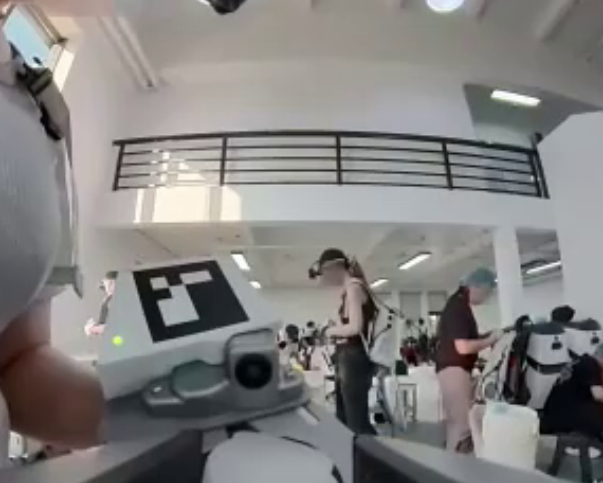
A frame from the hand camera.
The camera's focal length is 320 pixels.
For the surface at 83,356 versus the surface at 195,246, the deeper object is the surface at 195,246.
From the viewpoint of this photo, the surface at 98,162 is 3.68 m away.
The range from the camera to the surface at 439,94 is 4.57 m.
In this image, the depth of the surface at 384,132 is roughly 4.27 m.
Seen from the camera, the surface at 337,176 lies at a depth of 4.06 m.
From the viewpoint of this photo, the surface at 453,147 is 4.30 m away.
